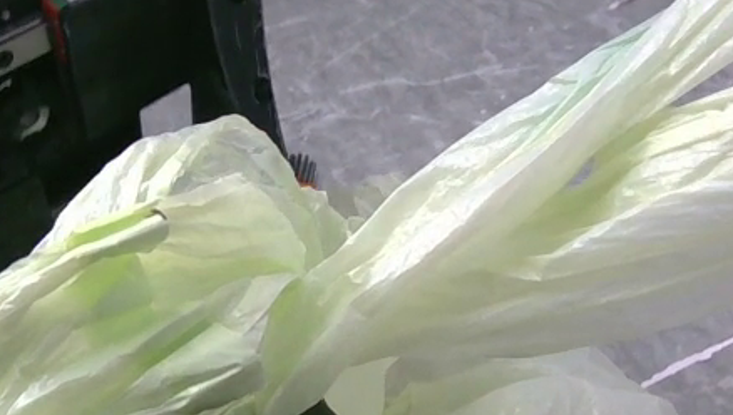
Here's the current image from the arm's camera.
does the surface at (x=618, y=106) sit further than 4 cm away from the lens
yes

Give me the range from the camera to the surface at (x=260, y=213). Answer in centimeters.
In camera coordinates, the surface at (x=260, y=213) has a depth of 10.0 cm.

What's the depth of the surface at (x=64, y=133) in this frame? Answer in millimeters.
Relative to the camera, the surface at (x=64, y=133) sits at a depth of 213 mm.

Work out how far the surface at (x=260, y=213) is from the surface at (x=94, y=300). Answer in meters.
The surface at (x=260, y=213) and the surface at (x=94, y=300) sit about 0.026 m from each other.

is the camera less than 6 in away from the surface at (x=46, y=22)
no

